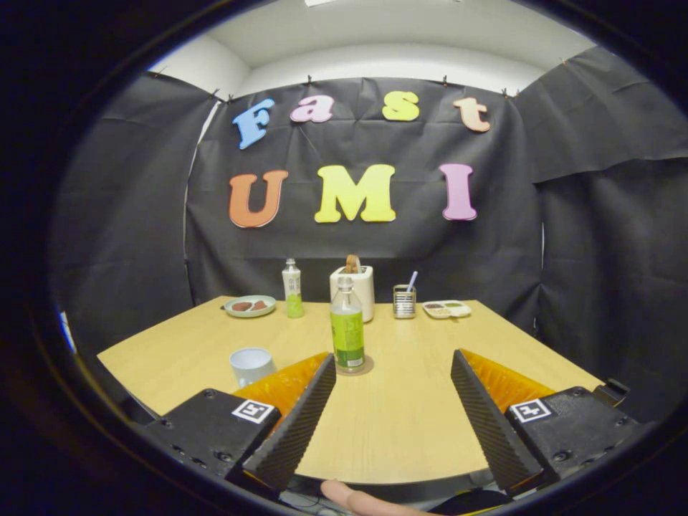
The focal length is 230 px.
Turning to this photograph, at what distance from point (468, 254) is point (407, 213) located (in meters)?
0.345

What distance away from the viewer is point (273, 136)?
0.987m

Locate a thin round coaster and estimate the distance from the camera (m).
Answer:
(363,368), 0.412 m

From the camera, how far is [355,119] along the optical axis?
941 millimetres

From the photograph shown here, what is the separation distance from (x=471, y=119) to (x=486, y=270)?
92.3 cm

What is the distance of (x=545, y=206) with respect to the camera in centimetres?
78.2

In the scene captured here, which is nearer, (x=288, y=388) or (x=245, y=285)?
(x=288, y=388)

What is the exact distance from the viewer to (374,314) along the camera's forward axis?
0.774 m

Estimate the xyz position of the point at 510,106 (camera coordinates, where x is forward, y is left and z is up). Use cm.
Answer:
(78.8, -89.3, 107.5)

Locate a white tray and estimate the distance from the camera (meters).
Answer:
[446,309], 0.706 meters

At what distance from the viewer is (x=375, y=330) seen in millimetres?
622

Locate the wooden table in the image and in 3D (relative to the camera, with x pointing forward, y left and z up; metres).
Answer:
(404, 423), at (0.237, -0.067, -0.269)

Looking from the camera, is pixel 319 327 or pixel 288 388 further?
pixel 319 327

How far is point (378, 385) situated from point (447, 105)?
1.394 meters

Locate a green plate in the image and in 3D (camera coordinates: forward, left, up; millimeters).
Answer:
(250,306), at (800, 360, -200)

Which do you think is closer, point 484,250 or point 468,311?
point 468,311

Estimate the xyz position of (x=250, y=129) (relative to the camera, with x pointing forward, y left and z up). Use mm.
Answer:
(992, 566, 788)

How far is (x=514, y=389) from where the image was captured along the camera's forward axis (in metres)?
0.069

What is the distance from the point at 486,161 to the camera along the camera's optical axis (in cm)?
85.7

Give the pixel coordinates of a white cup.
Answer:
(251, 365)

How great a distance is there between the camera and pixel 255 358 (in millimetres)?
351

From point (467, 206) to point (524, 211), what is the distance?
319 millimetres

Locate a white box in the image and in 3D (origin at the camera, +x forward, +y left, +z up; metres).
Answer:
[360,285], at (0.668, -0.048, -0.092)
